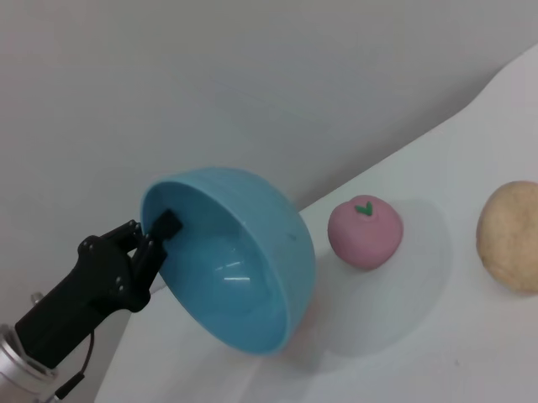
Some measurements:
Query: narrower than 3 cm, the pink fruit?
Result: no
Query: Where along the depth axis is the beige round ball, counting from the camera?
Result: Approximately 32.0 cm.
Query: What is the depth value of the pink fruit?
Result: Somewhere near 44.8 cm.
